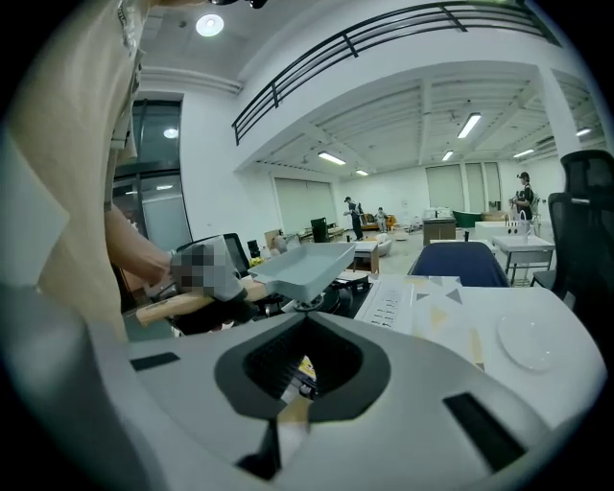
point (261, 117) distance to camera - 224.1 centimetres
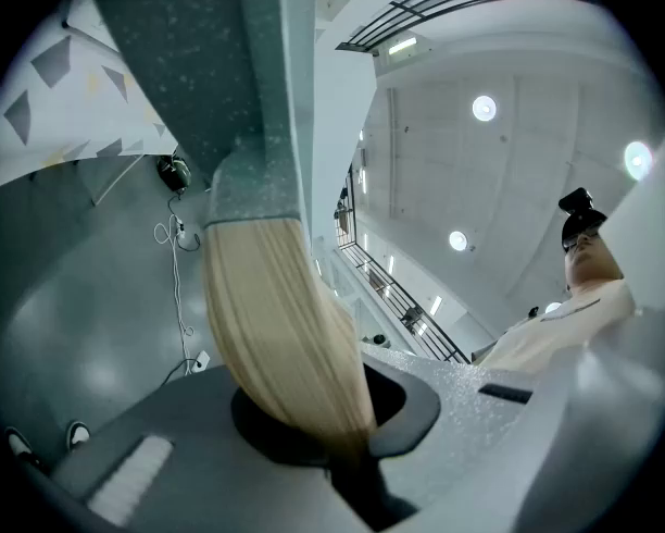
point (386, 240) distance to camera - 678.2 centimetres
